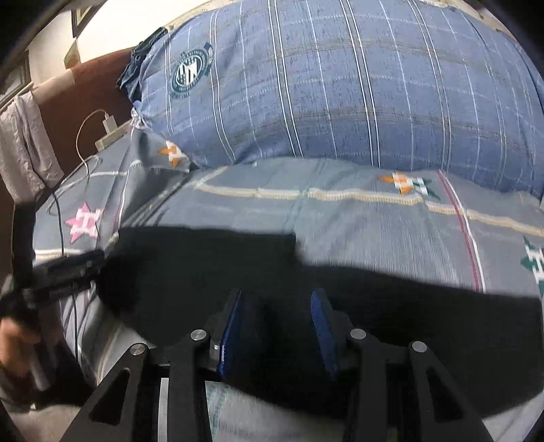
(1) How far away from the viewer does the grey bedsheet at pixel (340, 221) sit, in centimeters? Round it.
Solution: 23
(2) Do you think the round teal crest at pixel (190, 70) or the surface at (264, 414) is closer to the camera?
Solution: surface at (264, 414)
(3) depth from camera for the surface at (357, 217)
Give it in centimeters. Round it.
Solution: 23
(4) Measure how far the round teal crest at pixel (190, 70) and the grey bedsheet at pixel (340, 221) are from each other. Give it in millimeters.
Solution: 505
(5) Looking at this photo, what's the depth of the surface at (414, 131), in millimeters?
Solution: 285
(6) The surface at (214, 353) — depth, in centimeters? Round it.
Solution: 7
